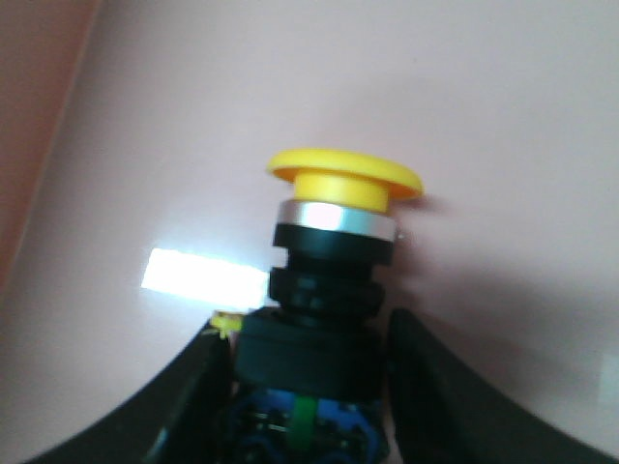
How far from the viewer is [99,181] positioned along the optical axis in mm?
143

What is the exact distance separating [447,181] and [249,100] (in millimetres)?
65

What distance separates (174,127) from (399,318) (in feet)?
0.287

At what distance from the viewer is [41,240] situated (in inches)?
5.46

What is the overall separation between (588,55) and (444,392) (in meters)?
0.122

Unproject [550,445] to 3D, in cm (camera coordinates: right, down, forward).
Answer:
(3.3, 3.1, 6.5)

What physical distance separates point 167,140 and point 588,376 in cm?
13.7

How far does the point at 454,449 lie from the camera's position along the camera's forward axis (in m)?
0.063

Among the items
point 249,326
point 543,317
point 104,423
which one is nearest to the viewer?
point 104,423

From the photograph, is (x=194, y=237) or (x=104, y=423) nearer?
(x=104, y=423)

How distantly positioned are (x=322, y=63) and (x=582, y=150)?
8.2cm

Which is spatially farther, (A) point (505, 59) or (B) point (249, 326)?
(A) point (505, 59)

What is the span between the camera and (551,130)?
143 mm

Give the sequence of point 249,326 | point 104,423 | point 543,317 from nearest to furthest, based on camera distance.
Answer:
point 104,423
point 249,326
point 543,317

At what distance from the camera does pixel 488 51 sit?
0.148 m

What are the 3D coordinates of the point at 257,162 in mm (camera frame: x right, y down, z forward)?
(-15, -17, 143)

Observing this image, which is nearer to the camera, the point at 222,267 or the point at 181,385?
the point at 181,385

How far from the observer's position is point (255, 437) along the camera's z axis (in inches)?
3.33

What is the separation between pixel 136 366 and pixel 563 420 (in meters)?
0.117

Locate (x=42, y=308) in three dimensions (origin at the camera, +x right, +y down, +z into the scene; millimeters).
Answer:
(-75, 25, 136)

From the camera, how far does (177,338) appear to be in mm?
135

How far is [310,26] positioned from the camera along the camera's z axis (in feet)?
0.495

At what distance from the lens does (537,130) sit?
0.143 meters
